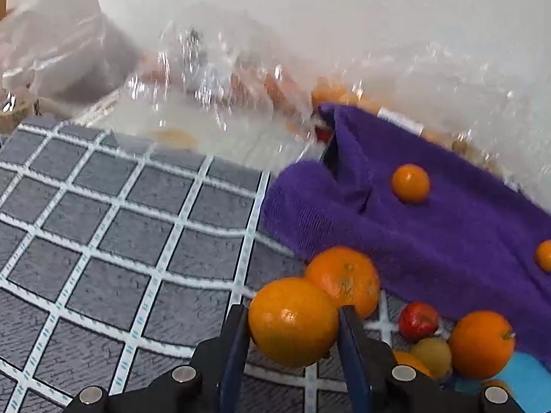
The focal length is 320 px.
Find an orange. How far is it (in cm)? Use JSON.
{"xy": [294, 321], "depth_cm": 10.2}
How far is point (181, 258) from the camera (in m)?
0.162
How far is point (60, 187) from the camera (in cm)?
16.2
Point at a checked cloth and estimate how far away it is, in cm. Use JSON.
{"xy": [67, 247], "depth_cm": 14.0}
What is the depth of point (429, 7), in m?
0.329
